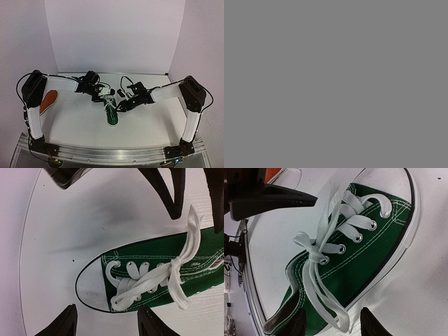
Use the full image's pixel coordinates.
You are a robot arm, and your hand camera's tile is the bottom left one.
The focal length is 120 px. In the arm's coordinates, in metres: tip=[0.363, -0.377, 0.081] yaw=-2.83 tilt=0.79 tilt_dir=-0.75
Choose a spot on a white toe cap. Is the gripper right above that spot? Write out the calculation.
White toe cap: pixel (92, 287)
Spot straight below the gripper: (114, 307)
Error right in the image ≈ -0.041 m
Error up in the image ≈ 0.016 m
Image right, in the arm's axes = (cos(yaw), sin(yaw)) = (cos(-2.83), sin(-2.83)) = (-0.952, -0.307)
Image up, in the arm's axes = (-sin(yaw), cos(yaw)) = (0.307, -0.952)
Move = error right × image right + error up × image up = -0.041 × (-0.952, -0.307) + 0.016 × (0.307, -0.952) = (0.044, -0.003) m
Goal = tip + move = (0.363, -0.377) + (0.044, -0.003) = (0.407, -0.380) m
Length of the move = √(0.044² + (-0.003)²) = 0.044 m
Lined up (within 0.02 m)? 0.044 ≥ 0.02, so no
